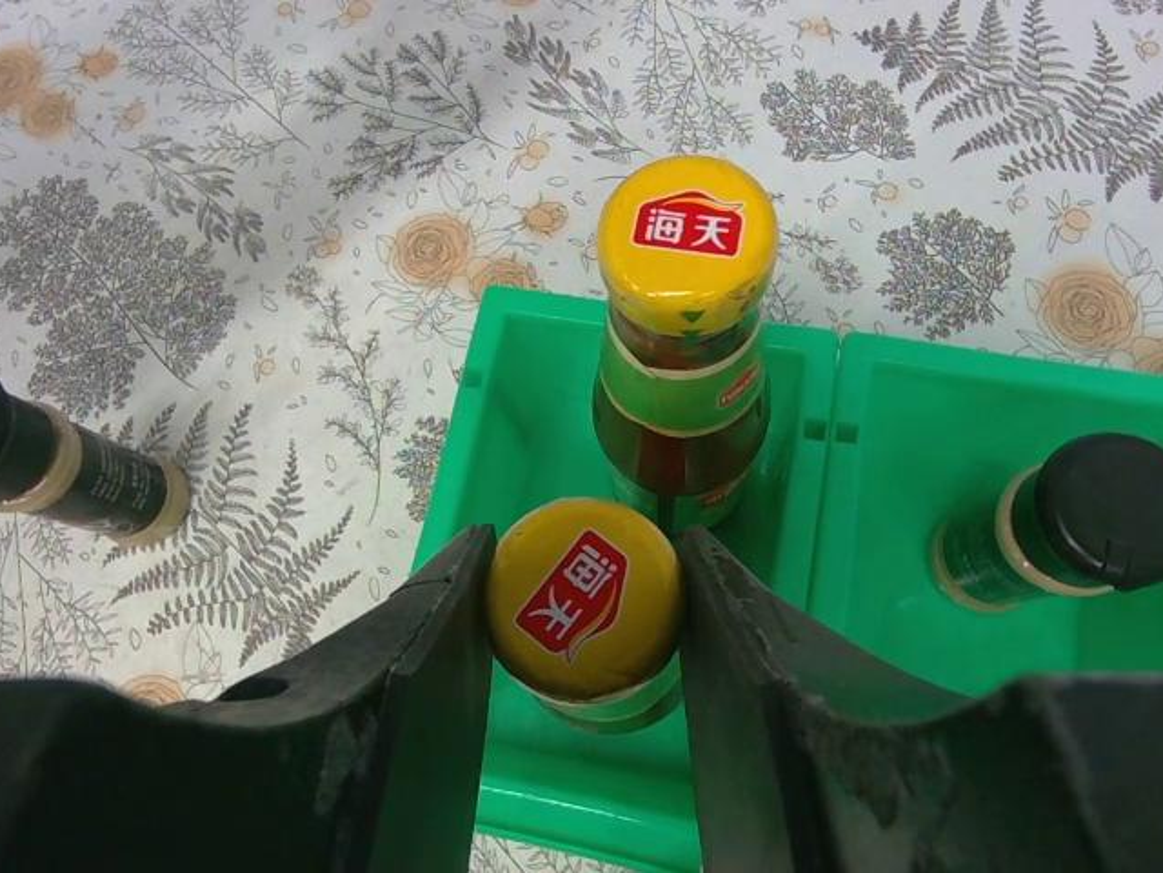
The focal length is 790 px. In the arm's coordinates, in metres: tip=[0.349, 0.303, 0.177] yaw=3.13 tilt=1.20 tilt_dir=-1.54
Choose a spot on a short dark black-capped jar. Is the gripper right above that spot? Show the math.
Short dark black-capped jar: pixel (1076, 519)
Spot straight below the gripper: (586, 541)
Error right in the image ≈ 0.119 m
Error up in the image ≈ 0.015 m
Image right, in the arm's axes = (cos(yaw), sin(yaw)) = (cos(3.13), sin(3.13)) = (-1.000, 0.012)
Image up, in the arm's axes = (-sin(yaw), cos(yaw)) = (-0.012, -1.000)
Move = error right * image right + error up * image up = 0.119 * (-1.000, 0.012) + 0.015 * (-0.012, -1.000) = (-0.119, -0.014) m
Goal = tip + move = (0.349, 0.303) + (-0.119, -0.014) = (0.230, 0.289) m
Length of the move = sqrt((-0.119)^2 + (-0.014)^2) = 0.120 m
Lined up (within 0.02 m)? 0.120 >= 0.02, so no
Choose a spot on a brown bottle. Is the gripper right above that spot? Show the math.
Brown bottle: pixel (584, 628)
Spot straight below the gripper: (586, 541)
Error right in the image ≈ 0.003 m
Error up in the image ≈ -0.019 m
Image right, in the arm's axes = (cos(yaw), sin(yaw)) = (cos(3.13), sin(3.13)) = (-1.000, 0.012)
Image up, in the arm's axes = (-sin(yaw), cos(yaw)) = (-0.012, -1.000)
Move = error right * image right + error up * image up = 0.003 * (-1.000, 0.012) + (-0.019) * (-0.012, -1.000) = (-0.003, 0.019) m
Goal = tip + move = (0.349, 0.303) + (-0.003, 0.019) = (0.346, 0.322) m
Length of the move = sqrt((-0.003)^2 + 0.019^2) = 0.019 m
Lined up (within 0.02 m)? 0.019 < 0.02, so yes
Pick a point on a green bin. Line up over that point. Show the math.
Green bin: pixel (831, 364)
Spot straight below the gripper: (586, 541)
Error right in the image ≈ 0.067 m
Error up in the image ≈ 0.074 m
Image right, in the arm's axes = (cos(yaw), sin(yaw)) = (cos(3.13), sin(3.13)) = (-1.000, 0.012)
Image up, in the arm's axes = (-sin(yaw), cos(yaw)) = (-0.012, -1.000)
Move = error right * image right + error up * image up = 0.067 * (-1.000, 0.012) + 0.074 * (-0.012, -1.000) = (-0.068, -0.073) m
Goal = tip + move = (0.349, 0.303) + (-0.068, -0.073) = (0.281, 0.230) m
Length of the move = sqrt((-0.068)^2 + (-0.073)^2) = 0.100 m
Lined up already (within 0.02 m)? 0.100 >= 0.02, so no
